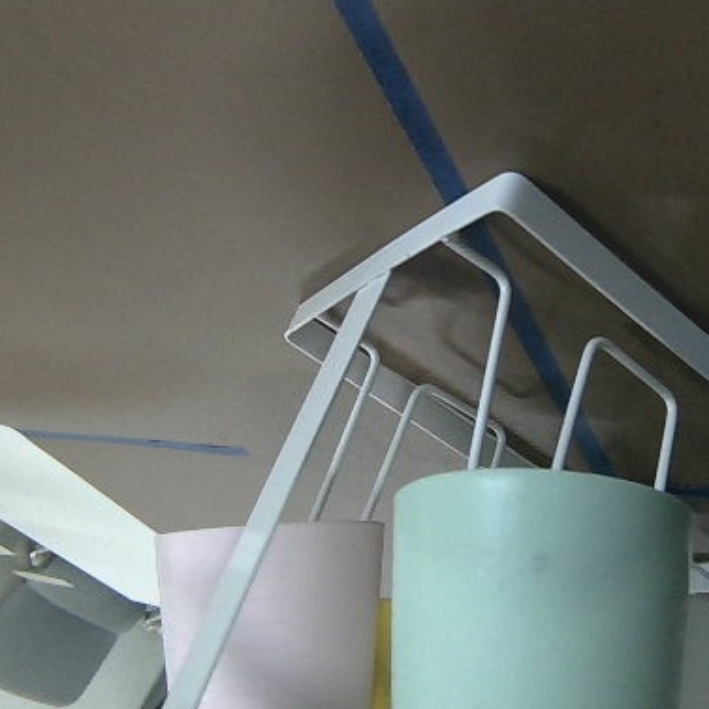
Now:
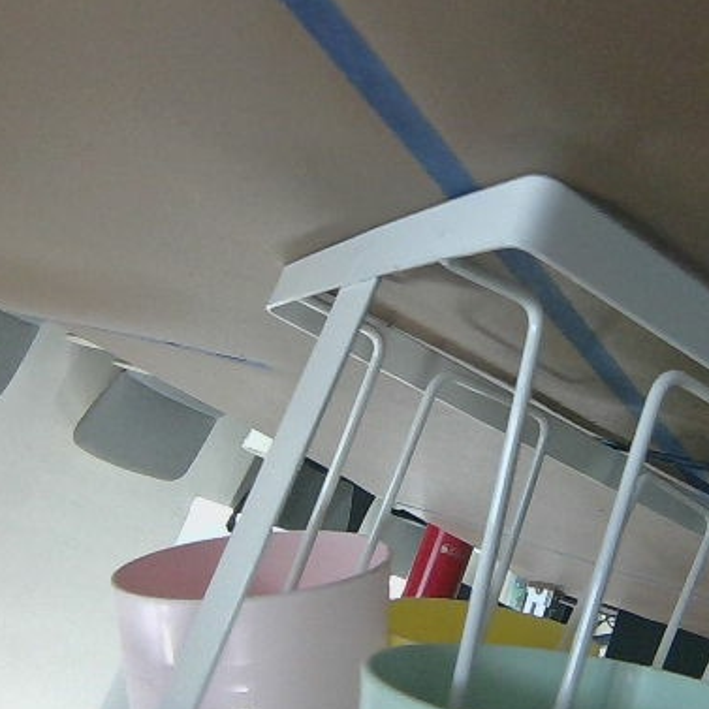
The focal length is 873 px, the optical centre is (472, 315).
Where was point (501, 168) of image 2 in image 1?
[484, 170]
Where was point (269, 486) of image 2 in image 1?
[310, 416]
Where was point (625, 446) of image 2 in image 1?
hidden
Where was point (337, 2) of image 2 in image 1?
[396, 49]
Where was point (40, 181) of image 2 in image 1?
[104, 242]
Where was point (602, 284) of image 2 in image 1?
[553, 241]
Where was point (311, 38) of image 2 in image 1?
[373, 78]
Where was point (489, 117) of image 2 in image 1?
[482, 127]
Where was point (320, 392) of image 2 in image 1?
[348, 350]
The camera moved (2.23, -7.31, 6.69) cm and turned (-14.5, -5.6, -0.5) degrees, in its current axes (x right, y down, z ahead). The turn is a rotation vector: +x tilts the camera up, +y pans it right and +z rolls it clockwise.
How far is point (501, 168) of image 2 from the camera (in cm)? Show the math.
Match in image 1: (484, 170)
Lens distortion: small
Without the rotation = (484, 170) rotated by (14.5, 5.6, 0.5) degrees = (577, -74)
Shift in y = -74 − 168 = -242 px
Pixels from centre = -74 − 315 = -389 px
Depth = (focal length × move down − pixels from centre × move ahead) / shift = (873 × (-7.31) − (-389) × 6.69) / (-242) = (-6381.63 − (-2602.41)) / (-242) = -3779.22 / (-242) = 15.6 cm
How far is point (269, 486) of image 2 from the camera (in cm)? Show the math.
Match in image 1: (310, 416)
Lens distortion: small
Without the rotation = (310, 416) rotated by (14.5, 5.6, 0.5) degrees = (397, 193)
Shift in y = 193 − 486 = -293 px
Pixels from centre = 193 − 315 = -122 px
Depth = (focal length × move down − pixels from centre × move ahead) / shift = (873 × (-7.31) − (-122) × 6.69) / (-293) = (-6381.63 − (-816.18)) / (-293) = -5565.45 / (-293) = 19.0 cm
